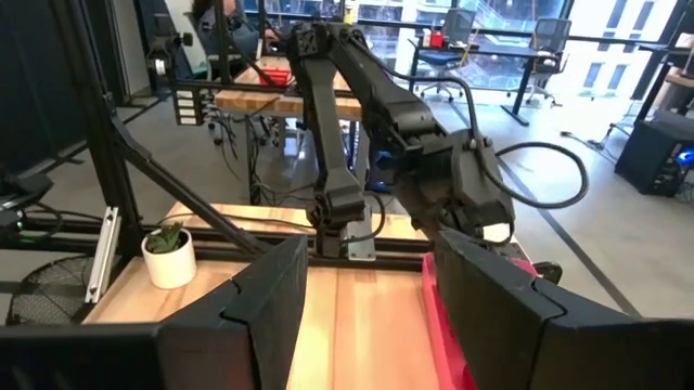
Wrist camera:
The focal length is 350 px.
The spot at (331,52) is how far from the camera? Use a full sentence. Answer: The range from the camera to the spot at (331,52) is 0.493 m.
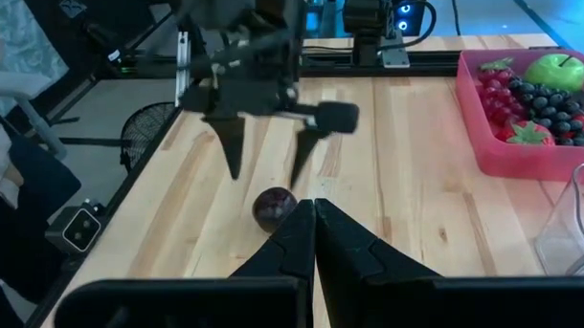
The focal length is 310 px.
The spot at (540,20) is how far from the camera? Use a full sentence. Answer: The range from the camera to the spot at (540,20) is 2.609 m.
